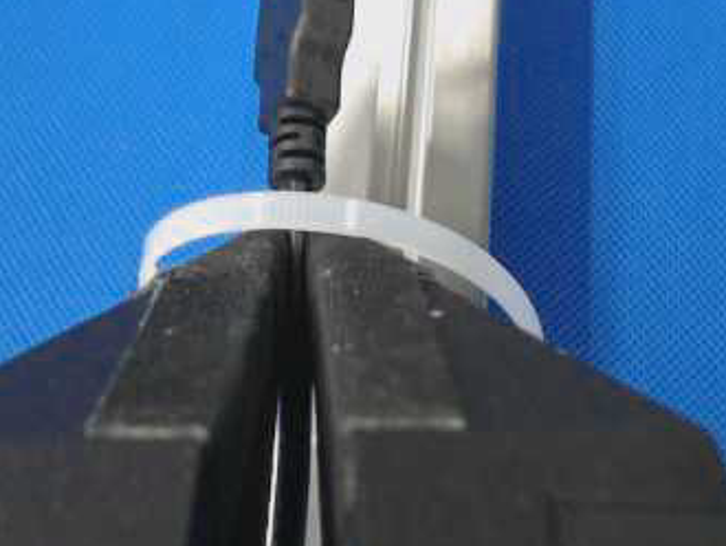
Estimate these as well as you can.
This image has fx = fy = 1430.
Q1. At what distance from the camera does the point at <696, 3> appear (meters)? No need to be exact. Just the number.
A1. 0.27

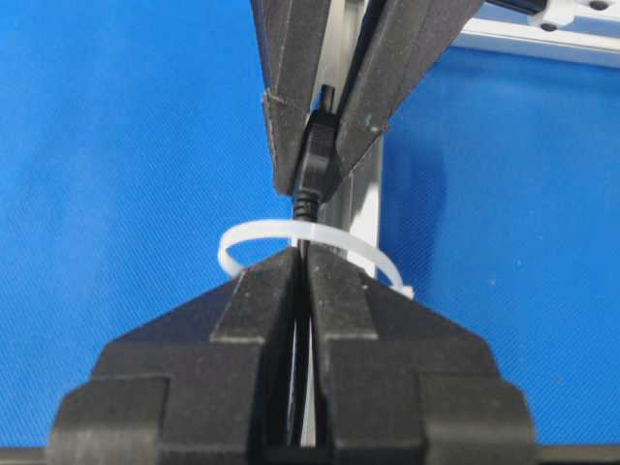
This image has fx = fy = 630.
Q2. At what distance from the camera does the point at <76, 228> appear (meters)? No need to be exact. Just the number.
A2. 0.23

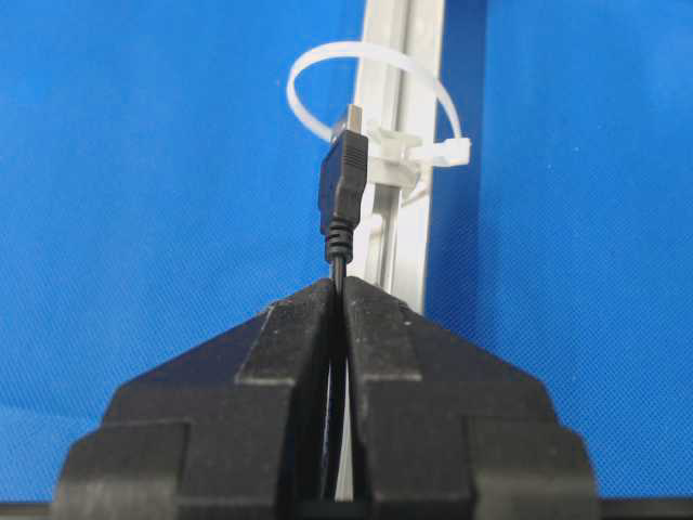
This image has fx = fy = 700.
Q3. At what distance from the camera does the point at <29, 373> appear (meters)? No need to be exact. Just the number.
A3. 0.22

